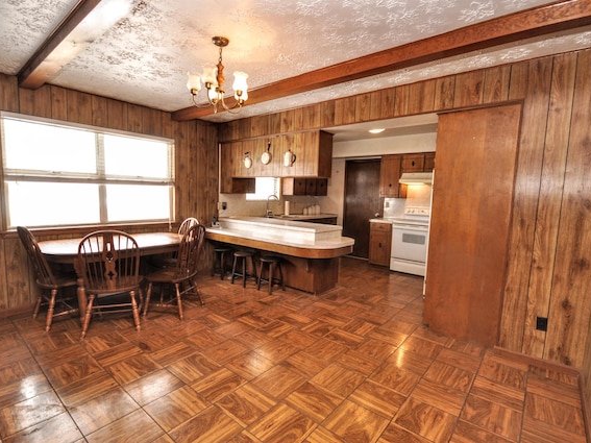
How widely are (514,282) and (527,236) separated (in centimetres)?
41

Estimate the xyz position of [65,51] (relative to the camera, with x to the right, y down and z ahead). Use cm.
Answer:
(-172, -127, 220)

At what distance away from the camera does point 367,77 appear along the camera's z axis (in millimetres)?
2670

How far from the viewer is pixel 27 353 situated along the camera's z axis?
2.30 metres

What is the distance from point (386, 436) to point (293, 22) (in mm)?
2512

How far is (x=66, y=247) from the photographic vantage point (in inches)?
114

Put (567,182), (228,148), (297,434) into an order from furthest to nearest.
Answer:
1. (228,148)
2. (567,182)
3. (297,434)

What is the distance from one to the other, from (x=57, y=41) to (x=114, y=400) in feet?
8.10

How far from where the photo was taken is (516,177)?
7.94ft

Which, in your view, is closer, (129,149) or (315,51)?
(315,51)

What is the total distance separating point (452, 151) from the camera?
2706 millimetres

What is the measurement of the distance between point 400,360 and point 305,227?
1995 mm

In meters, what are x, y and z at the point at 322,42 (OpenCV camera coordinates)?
(0.20, -1.30, 2.14)

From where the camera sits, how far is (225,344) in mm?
2515

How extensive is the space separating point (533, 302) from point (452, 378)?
3.15 ft

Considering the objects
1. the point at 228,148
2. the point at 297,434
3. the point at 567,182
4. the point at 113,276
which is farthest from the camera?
the point at 228,148

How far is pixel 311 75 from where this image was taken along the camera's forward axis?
8.79 ft

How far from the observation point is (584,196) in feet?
7.08

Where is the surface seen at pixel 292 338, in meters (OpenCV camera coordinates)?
(-0.03, 1.05, 2.66)

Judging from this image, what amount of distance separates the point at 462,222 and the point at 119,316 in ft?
11.5

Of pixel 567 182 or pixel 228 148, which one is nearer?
pixel 567 182

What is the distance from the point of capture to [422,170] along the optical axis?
482 cm

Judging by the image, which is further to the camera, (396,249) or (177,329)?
(396,249)
